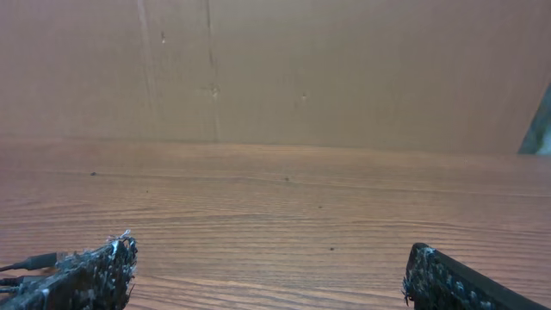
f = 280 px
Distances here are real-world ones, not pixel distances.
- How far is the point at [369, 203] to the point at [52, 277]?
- 16.5 in.
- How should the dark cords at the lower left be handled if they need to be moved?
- Lift them gently and avoid yanking or snagging them.
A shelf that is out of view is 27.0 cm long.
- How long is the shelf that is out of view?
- The shelf is 27.0 cm long.
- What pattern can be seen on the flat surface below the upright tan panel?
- It has a wood grain of horizontal streaks with a few small dark spots.
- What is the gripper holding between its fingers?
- Nothing
